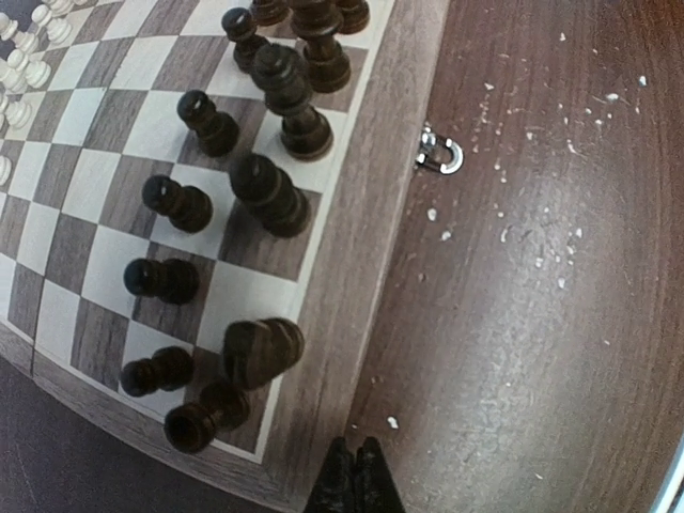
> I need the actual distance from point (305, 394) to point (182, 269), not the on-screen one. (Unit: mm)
around 57 millimeters
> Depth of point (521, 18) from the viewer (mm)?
around 144 millimeters
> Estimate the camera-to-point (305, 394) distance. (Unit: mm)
around 111 millimeters
